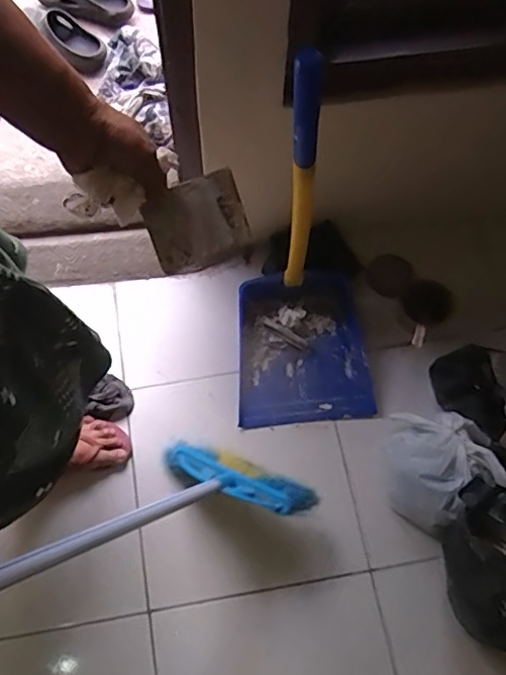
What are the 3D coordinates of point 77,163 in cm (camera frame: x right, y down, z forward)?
(-15.2, -15.1, 47.4)

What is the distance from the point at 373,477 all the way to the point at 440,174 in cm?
54.7

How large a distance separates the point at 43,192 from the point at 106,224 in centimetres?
13.3

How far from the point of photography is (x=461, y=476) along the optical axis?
37.33 inches

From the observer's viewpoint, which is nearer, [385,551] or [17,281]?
[17,281]

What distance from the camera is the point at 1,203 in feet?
3.480

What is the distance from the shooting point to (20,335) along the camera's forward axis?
1.976 feet

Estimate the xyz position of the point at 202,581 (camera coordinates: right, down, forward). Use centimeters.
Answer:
(-8.7, 41.1, 96.7)

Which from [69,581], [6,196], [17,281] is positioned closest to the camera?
[17,281]

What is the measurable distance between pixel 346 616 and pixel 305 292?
57.7 centimetres

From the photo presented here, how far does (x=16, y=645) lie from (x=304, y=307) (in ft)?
2.577

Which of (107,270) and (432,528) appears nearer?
(432,528)

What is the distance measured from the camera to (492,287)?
3.754 ft

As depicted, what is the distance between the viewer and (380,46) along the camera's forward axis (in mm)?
784

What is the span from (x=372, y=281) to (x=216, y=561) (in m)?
0.614

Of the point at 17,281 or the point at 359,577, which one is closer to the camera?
the point at 17,281

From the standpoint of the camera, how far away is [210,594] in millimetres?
963

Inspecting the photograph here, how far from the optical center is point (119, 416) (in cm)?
106.2

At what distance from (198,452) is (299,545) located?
0.238 m

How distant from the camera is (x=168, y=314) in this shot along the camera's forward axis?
3.738ft

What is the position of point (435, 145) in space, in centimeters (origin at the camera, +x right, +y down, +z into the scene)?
(30.5, -32.3, 94.6)

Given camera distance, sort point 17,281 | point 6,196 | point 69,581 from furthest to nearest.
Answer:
point 6,196, point 69,581, point 17,281

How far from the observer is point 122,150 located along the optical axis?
0.469 m
